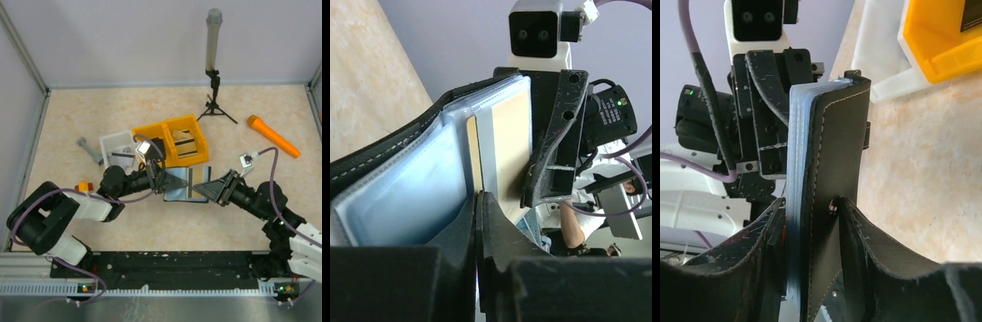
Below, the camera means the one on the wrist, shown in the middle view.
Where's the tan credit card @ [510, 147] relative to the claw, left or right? My answer: right.
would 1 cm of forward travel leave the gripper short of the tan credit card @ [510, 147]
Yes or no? yes
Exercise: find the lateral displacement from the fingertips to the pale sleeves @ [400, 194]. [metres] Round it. My estimate is 0.03 m to the left.
